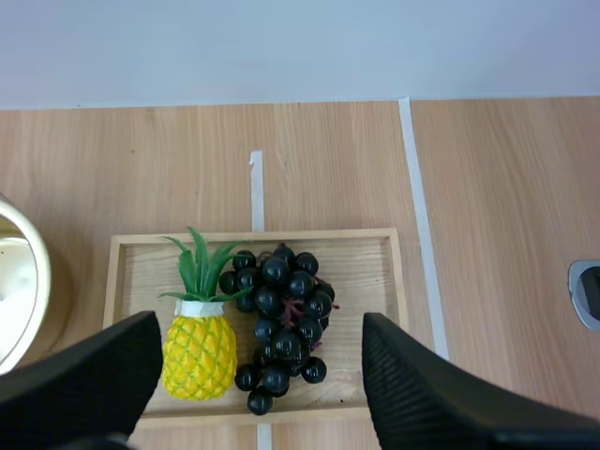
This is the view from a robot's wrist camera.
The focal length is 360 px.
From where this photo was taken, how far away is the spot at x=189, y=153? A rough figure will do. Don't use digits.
three hundred seventy-seven millimetres

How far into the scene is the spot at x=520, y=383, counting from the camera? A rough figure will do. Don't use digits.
three hundred twenty-eight millimetres

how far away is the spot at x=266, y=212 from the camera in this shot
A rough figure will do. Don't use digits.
three hundred sixty-three millimetres

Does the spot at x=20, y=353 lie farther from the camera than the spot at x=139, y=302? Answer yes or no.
no

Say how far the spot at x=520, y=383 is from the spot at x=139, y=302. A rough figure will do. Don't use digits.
three hundred fifty-five millimetres

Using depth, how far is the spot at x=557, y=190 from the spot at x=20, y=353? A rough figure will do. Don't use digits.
four hundred ninety-nine millimetres

